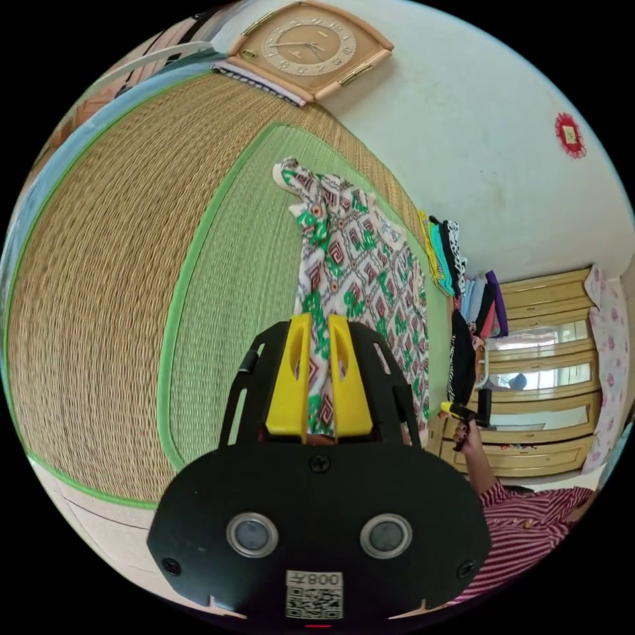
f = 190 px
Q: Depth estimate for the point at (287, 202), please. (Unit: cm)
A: 27.1 cm
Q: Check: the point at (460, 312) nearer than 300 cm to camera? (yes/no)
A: yes
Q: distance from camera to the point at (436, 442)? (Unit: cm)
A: 139.2 cm
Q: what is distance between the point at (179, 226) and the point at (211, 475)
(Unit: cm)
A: 24.2 cm
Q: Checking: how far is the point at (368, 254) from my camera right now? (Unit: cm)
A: 40.6 cm
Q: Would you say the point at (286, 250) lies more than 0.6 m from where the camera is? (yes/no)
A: no
